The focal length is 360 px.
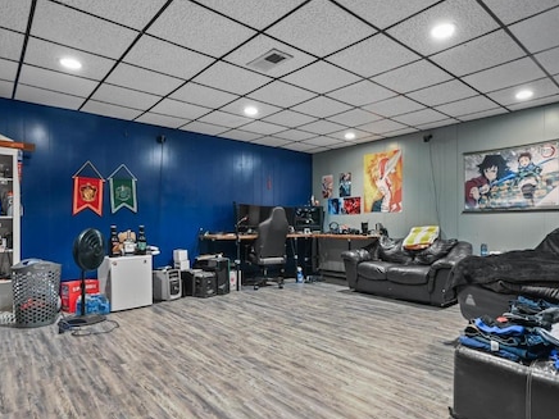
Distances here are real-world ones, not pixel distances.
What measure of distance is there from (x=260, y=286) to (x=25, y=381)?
4186 millimetres

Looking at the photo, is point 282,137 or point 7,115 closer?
point 7,115

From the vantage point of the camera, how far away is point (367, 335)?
3624mm

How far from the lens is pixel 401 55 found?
3.46m

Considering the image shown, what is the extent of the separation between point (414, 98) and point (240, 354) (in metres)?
3.72

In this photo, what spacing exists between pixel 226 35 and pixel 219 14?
0.30 m

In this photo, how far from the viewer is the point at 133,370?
2922 mm

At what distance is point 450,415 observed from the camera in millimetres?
2005

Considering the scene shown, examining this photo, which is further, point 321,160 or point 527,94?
point 321,160

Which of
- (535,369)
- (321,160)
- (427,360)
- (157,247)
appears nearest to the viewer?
(535,369)

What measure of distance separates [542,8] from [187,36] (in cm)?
282

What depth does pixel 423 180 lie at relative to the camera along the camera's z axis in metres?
6.14

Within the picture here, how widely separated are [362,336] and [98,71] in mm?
3900

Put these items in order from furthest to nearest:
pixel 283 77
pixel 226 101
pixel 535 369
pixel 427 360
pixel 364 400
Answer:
pixel 226 101 > pixel 283 77 > pixel 427 360 > pixel 364 400 > pixel 535 369

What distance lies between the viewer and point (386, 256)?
6.02 metres

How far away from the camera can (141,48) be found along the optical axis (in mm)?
3527

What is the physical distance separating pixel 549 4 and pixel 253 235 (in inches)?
206

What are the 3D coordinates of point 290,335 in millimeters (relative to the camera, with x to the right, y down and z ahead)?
(130, 1319, 3721)

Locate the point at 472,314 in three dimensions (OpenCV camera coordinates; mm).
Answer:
(1970, 1072, 3445)

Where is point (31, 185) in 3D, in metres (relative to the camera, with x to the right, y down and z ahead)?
(-3.27, -0.30, 5.22)

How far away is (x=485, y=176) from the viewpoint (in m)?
5.30

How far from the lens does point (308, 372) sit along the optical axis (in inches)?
108

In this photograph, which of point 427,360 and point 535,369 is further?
point 427,360
